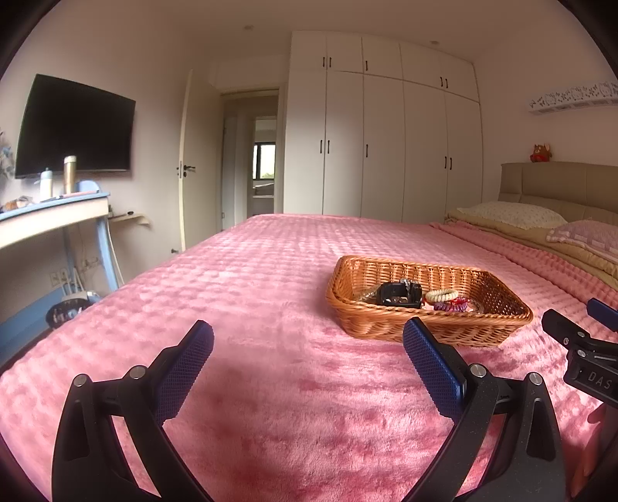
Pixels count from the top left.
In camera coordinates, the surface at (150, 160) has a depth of 155 centimeters.
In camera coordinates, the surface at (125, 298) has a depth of 32 centimeters.
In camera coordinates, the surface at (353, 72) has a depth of 177 centimeters.
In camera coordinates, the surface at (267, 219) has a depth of 124 centimeters.
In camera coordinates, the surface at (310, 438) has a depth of 14 centimeters.
